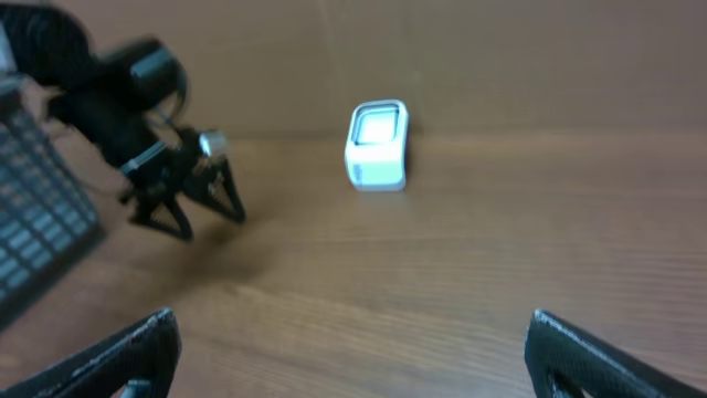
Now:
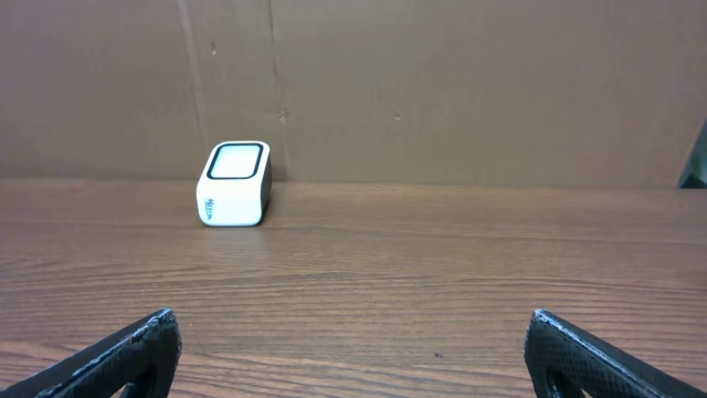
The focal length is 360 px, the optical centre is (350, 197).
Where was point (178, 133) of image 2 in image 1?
[320, 97]
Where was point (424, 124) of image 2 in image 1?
[577, 63]
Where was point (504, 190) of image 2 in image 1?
[682, 131]
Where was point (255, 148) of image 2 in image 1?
[392, 109]
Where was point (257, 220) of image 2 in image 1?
[400, 185]
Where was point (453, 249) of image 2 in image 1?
[604, 213]
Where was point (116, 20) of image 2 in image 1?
[259, 2]
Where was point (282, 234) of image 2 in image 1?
[423, 196]
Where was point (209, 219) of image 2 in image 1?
[359, 185]
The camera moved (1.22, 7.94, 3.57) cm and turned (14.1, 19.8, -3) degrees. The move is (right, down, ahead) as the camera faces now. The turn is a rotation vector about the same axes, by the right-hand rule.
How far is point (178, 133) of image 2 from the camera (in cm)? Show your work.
Same point in image 1: (320, 97)
Lens distortion: small
Without the rotation = (320, 97) rotated by (-14.1, -19.8, 3) degrees = (192, 179)
Disparity in y = 179 - 133 = 46 px
Pixels from centre = 179 - 197 = -18 px
Depth = (focal length × move down - pixels from centre × move ahead) / disparity = (360 × 7.94 - (-18) × 3.57) / 46 = (2858.4 - (-64.26)) / 46 = 2922.66 / 46 = 63.5 cm
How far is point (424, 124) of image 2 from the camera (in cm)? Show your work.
Same point in image 1: (577, 63)
Lens distortion: small
Without the rotation = (577, 63) rotated by (-14.1, -19.8, 3) degrees = (426, 175)
Disparity in y = 175 - 124 = 51 px
Pixels from centre = 175 - 197 = -22 px
Depth = (focal length × move down - pixels from centre × move ahead) / disparity = (360 × 7.94 - (-22) × 3.57) / 51 = (2858.4 - (-78.54)) / 51 = 2936.94 / 51 = 57.6 cm
